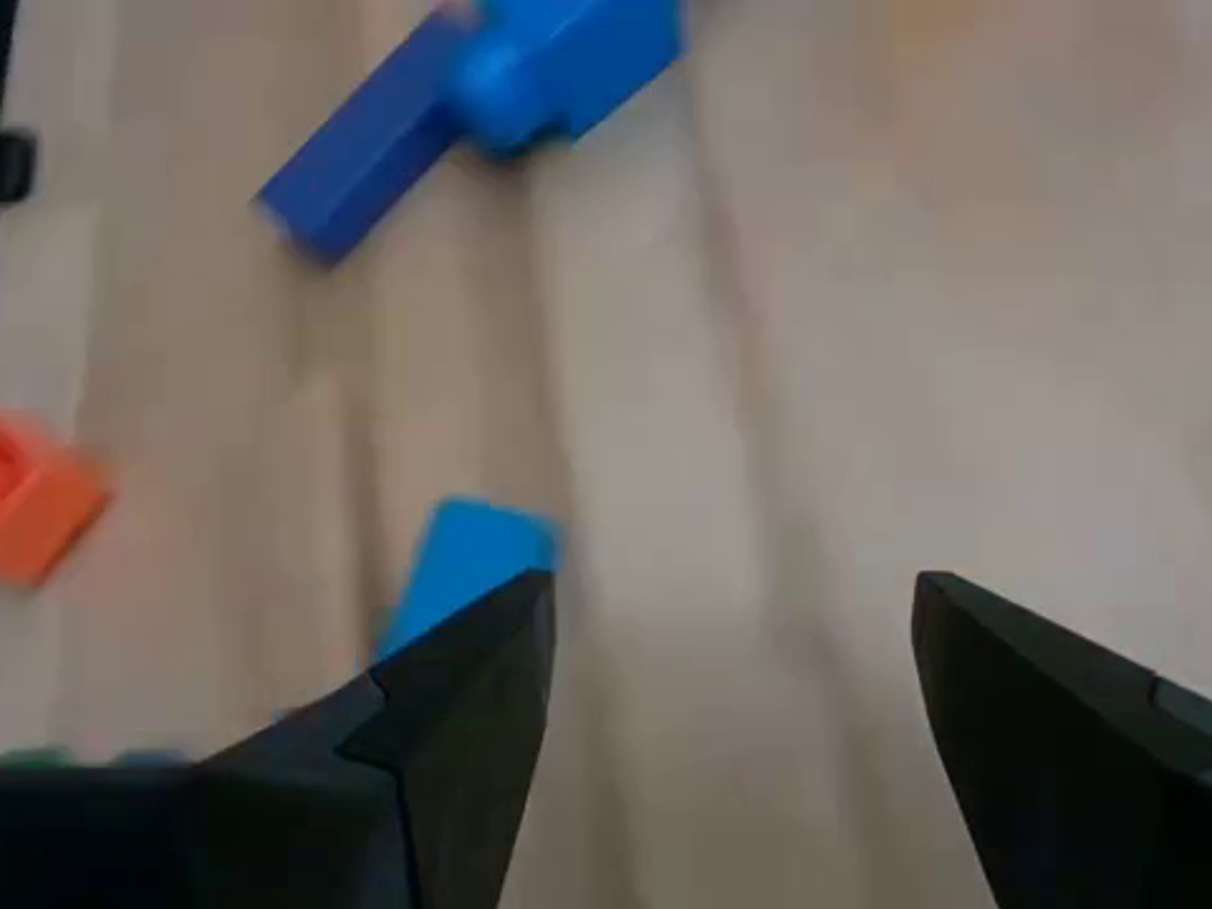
Need the blue block at pixel (390, 130)'s length. [centimeters] Number only.
=> 6.4
